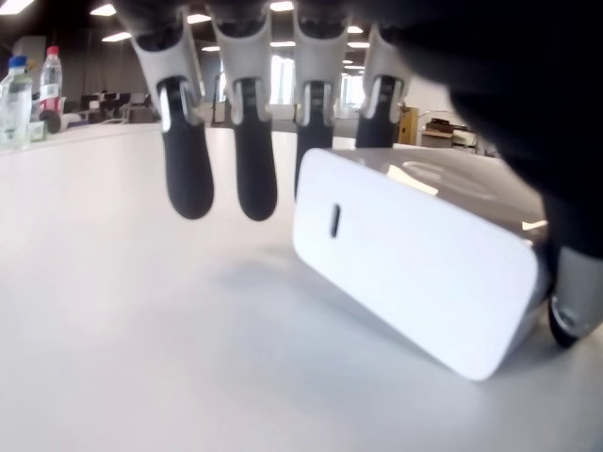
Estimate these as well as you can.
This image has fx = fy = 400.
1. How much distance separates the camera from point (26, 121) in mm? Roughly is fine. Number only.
483
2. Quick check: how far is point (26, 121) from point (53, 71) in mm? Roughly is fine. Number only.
521
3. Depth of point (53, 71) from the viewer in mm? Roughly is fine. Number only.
843
